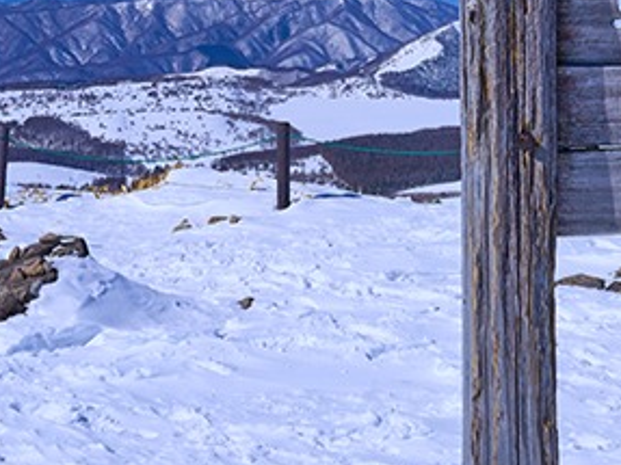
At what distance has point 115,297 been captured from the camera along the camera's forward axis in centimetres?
1038

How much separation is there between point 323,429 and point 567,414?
152 cm

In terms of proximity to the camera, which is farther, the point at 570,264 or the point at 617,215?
the point at 570,264

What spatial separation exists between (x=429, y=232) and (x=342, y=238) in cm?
99

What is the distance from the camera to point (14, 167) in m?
45.7

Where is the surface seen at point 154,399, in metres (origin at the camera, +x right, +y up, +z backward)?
(-1.03, -1.10, -8.57)

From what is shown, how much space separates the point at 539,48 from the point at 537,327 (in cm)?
79

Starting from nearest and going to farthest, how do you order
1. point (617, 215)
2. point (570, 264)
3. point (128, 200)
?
point (617, 215)
point (570, 264)
point (128, 200)

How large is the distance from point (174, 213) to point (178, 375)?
781 cm

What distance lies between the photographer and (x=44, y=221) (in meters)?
16.6

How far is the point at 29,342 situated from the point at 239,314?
69.5 inches

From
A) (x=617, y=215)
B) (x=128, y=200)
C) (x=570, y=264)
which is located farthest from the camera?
(x=128, y=200)

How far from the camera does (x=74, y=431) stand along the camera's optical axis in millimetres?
7937

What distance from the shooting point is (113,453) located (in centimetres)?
755

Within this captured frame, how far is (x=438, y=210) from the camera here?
614 inches

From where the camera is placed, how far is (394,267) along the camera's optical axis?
12.1 metres

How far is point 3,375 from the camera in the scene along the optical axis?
915cm

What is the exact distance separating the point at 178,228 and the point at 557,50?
1187cm

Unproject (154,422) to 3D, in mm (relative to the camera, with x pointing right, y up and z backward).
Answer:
(-971, -1189, -8079)

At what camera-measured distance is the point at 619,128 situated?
363cm

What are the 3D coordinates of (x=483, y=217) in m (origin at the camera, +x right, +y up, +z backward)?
(0.49, 0.04, -3.53)

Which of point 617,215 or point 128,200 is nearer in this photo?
point 617,215
